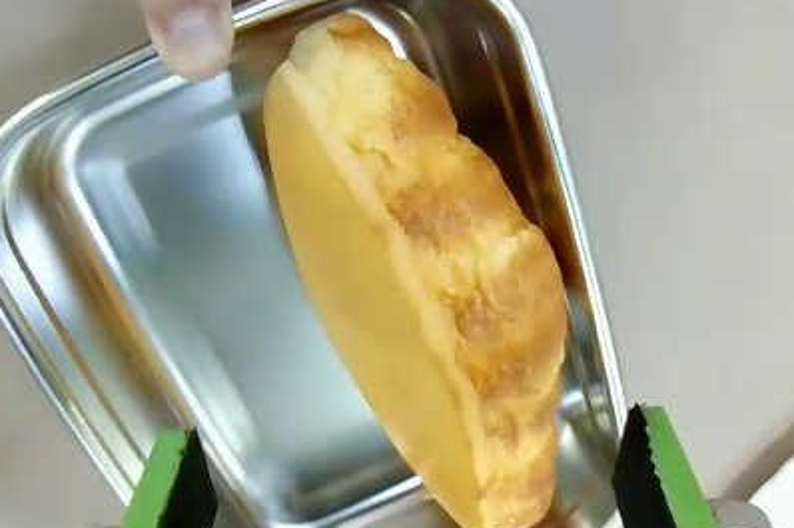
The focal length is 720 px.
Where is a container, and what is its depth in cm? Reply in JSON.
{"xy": [130, 250], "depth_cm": 19.1}
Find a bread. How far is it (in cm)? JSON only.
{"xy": [431, 279], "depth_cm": 14.7}
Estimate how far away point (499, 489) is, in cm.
16.5
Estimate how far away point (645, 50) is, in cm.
21.3
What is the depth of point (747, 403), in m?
0.280
